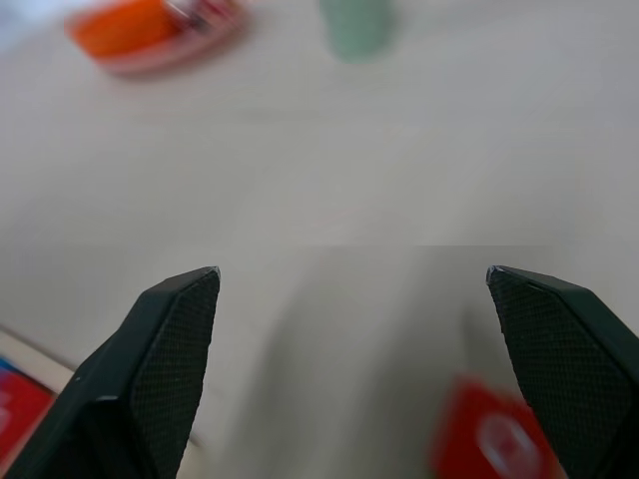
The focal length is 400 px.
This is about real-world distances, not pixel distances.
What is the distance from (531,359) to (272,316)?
106 millimetres

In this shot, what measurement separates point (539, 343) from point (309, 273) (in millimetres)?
110

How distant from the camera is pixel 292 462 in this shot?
0.128 m

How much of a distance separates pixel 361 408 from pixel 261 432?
36 mm

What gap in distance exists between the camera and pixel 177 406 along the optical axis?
0.072 meters

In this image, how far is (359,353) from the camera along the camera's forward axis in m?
0.149

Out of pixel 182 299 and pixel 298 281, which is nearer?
pixel 182 299

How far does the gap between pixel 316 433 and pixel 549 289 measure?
3.60 inches

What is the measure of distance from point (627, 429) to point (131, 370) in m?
0.075

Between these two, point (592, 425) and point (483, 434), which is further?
point (483, 434)

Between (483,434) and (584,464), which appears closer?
(584,464)

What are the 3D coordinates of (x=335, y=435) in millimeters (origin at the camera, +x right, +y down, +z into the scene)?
(8, 66, 131)

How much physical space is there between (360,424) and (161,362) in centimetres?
8.9

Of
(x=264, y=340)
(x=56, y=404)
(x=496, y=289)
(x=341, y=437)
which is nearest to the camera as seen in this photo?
(x=56, y=404)

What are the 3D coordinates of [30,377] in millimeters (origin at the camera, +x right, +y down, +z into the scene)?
(-126, 61, 173)

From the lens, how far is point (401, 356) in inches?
5.63

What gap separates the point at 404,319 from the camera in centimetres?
15.2

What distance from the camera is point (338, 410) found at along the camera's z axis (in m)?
0.137

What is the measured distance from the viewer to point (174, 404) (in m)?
0.070

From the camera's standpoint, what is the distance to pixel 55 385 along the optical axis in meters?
0.168

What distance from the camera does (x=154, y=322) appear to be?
67 millimetres

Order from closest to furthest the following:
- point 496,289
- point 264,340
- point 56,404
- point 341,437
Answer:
point 56,404, point 496,289, point 341,437, point 264,340

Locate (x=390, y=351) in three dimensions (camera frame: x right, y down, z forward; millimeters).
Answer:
(29, 42, 146)
